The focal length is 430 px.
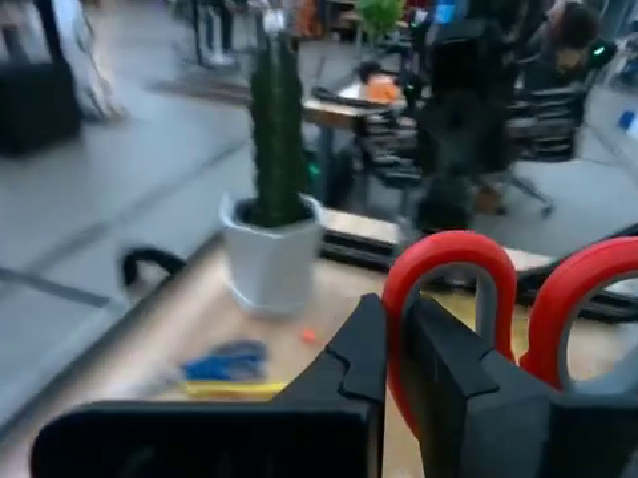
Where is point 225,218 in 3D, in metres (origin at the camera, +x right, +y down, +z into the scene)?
(-0.121, -0.027, 0.578)

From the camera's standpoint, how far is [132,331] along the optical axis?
58.8 centimetres

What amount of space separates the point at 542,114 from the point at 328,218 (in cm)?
59.2

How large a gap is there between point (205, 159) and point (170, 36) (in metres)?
3.630

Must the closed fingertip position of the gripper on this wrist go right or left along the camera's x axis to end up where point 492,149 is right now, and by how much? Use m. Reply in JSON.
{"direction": "right", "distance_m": 0.119}

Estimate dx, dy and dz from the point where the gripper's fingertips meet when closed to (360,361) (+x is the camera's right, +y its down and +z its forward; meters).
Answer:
(-0.014, 0.000, -0.039)

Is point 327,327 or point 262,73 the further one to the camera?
point 327,327

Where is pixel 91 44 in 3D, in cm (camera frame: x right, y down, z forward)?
(-197.0, -169.3, 393.1)

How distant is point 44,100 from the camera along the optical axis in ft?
10.580

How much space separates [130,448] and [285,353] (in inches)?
21.59

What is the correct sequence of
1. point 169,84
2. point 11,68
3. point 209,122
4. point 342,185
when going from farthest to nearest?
point 169,84 → point 209,122 → point 11,68 → point 342,185

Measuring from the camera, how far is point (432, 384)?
0.070 m

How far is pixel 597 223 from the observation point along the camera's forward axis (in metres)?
2.958

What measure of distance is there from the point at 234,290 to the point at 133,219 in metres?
2.221

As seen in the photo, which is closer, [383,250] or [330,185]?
[383,250]

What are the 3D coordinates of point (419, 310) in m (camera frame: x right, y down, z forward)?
(0.022, 0.016, 0.092)

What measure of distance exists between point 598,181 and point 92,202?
406.4cm

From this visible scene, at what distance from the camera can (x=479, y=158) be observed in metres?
0.342

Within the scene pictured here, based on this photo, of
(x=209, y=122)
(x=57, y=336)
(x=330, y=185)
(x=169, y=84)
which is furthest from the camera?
(x=169, y=84)

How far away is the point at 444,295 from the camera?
2.177 feet

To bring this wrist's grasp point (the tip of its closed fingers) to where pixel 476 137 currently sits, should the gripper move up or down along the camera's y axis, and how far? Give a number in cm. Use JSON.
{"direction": "up", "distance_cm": 10.2}

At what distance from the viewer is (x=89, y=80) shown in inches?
156.00

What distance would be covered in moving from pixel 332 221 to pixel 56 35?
4009 mm

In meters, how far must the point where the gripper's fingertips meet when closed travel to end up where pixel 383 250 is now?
0.676

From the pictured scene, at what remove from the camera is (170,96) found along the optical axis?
5.032 meters

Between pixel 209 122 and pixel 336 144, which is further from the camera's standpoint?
pixel 209 122

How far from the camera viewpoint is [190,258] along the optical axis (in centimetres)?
71.2
